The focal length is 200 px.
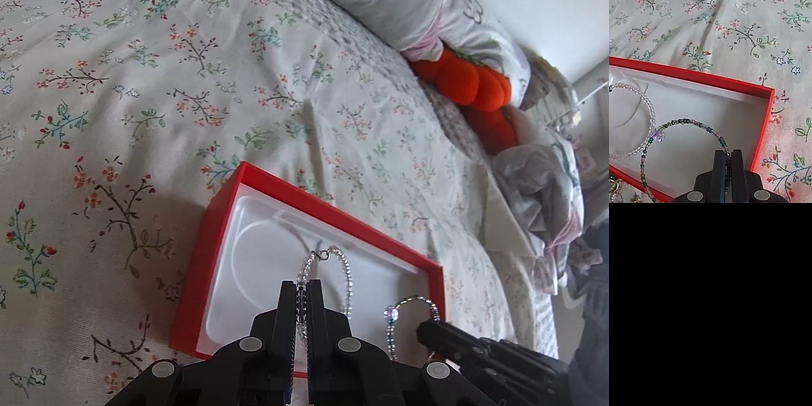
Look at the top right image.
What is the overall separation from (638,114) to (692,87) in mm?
58

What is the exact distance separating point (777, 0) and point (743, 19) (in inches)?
2.96

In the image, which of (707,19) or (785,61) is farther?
(707,19)

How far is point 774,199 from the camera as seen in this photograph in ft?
0.239

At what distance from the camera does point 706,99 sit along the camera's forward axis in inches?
6.06

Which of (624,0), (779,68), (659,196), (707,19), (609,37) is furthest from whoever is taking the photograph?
(624,0)

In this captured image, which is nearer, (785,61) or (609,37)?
(785,61)

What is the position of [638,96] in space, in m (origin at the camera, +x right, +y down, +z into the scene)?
(-0.068, -0.004, 0.181)

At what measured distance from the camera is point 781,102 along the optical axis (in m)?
0.181

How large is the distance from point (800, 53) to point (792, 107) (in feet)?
0.211

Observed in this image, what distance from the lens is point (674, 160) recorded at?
144 mm

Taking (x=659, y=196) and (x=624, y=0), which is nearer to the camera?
(x=659, y=196)

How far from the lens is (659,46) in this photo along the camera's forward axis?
255 mm

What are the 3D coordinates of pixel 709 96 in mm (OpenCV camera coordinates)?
(-1, -3, 153)

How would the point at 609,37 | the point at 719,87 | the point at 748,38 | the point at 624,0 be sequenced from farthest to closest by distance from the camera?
the point at 624,0 > the point at 609,37 > the point at 748,38 > the point at 719,87

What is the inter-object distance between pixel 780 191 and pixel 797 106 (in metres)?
0.080

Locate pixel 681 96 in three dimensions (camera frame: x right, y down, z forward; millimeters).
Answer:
(-24, -4, 164)

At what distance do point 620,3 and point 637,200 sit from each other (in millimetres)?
386

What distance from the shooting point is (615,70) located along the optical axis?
0.643 ft

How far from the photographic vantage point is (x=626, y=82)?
18.9 centimetres

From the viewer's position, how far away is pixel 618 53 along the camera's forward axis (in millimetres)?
270

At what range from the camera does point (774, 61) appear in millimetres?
200

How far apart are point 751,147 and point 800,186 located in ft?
0.212
